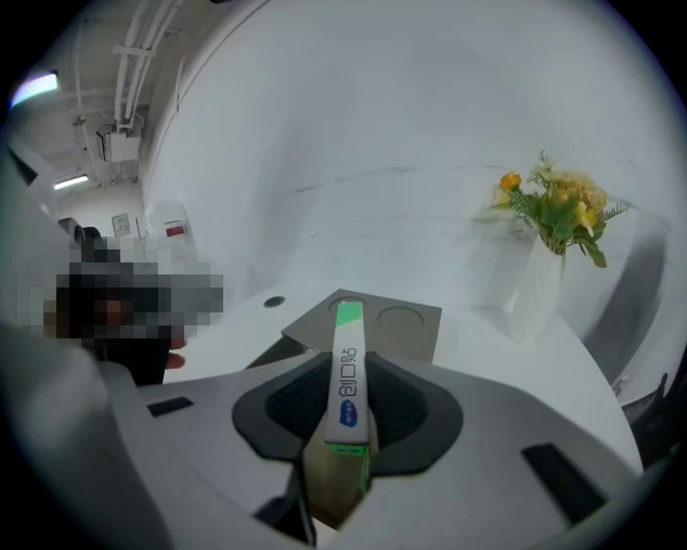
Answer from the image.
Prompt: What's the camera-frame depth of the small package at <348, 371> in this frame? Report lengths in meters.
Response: Approximately 0.097 meters.

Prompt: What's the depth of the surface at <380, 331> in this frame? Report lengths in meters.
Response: Approximately 0.237 meters.

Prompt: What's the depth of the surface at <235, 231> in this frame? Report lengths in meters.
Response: Approximately 0.601 meters.

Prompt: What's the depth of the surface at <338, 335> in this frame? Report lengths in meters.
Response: Approximately 0.114 meters.

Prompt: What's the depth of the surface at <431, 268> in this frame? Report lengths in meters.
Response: Approximately 0.337 meters.

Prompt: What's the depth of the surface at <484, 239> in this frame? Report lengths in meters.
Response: Approximately 0.265 meters.

